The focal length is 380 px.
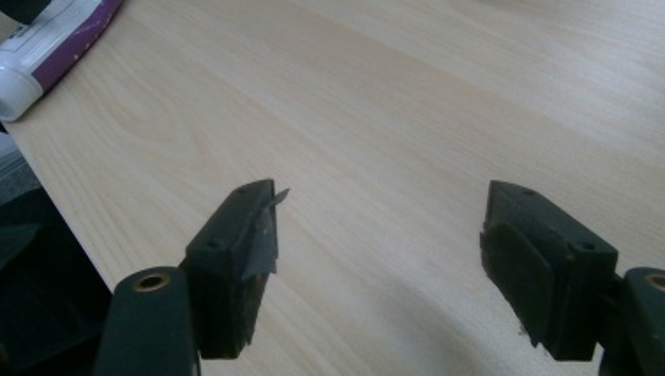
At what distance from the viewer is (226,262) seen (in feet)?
0.222

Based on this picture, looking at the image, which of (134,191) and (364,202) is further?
(134,191)

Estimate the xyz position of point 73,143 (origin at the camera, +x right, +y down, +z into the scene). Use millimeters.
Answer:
(-145, -25, 218)

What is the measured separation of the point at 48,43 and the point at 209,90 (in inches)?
4.61

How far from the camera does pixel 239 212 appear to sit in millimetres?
82

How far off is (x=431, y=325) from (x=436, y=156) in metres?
0.077

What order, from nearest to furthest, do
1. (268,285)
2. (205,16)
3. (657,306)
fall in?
(657,306)
(268,285)
(205,16)

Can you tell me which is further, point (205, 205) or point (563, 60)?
point (563, 60)

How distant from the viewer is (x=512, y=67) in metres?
0.203

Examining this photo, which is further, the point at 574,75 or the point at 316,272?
the point at 574,75

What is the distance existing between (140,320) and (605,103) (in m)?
0.212

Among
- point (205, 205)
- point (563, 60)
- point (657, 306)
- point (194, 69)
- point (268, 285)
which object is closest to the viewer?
point (657, 306)

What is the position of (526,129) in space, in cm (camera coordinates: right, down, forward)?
(9.3, -2.8, 17.9)

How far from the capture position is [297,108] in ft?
0.685

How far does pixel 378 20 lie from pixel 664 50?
15.8cm

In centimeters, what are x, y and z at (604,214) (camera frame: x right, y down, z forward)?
(10.9, 1.1, 15.0)

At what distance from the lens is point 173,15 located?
28.3 cm

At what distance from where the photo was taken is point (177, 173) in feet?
0.639

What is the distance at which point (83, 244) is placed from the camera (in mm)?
179

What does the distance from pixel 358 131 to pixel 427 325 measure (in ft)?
0.322

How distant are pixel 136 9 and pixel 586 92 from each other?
0.311 meters

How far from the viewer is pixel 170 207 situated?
0.602 ft

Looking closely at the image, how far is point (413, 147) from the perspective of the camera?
0.183 metres
